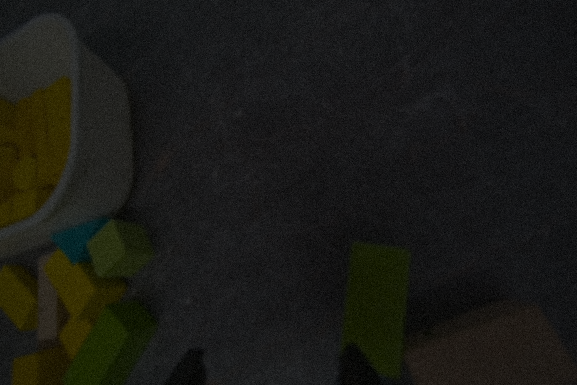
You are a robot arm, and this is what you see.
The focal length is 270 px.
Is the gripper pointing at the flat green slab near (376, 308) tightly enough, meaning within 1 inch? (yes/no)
no

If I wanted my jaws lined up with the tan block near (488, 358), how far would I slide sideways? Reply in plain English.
It comes to 3.8 inches to the right.

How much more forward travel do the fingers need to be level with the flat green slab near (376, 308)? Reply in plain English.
That'd be 1.6 inches.

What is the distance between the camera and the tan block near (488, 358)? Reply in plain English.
4.7 inches from the camera.

